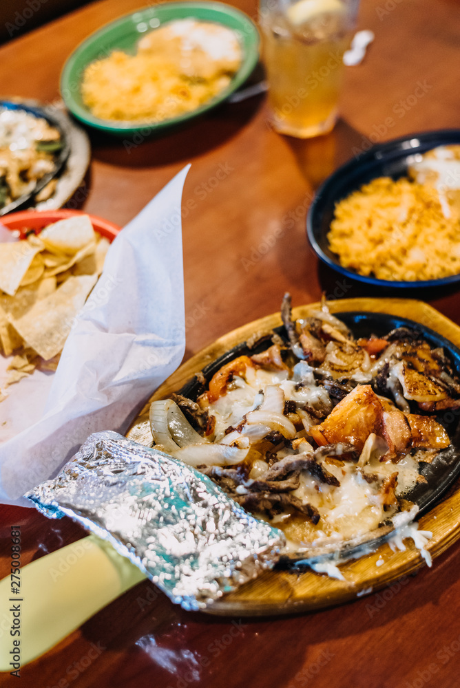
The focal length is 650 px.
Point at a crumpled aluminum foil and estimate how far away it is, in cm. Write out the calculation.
Location: (161, 518)
Edges: (64, 466), (270, 567)
Size in the image = sqrt((270 - 64)**2 + (567 - 466)**2) = 229 px
Actual size ~ 13.1 cm
Distance = focal length * actual size / size in the image = 650 * 13.1 / 229 = 37.2 cm
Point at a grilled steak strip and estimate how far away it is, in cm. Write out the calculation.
Location: (276, 504)
Edges: (234, 497), (319, 512)
Size in the image = sqrt((319 - 234)**2 + (512 - 497)**2) = 86 px
Actual size ~ 5.1 cm
Distance = focal length * actual size / size in the image = 650 * 5.1 / 86 = 38.5 cm
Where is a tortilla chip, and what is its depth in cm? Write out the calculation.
Location: (54, 316)
Edges: (29, 346), (89, 274)
Size in the image = sqrt((89 - 29)**2 + (346 - 274)**2) = 94 px
Actual size ~ 7.4 cm
Distance = focal length * actual size / size in the image = 650 * 7.4 / 94 = 51.2 cm
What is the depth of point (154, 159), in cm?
71.3
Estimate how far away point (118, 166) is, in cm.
71.3
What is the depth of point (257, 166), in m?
0.682
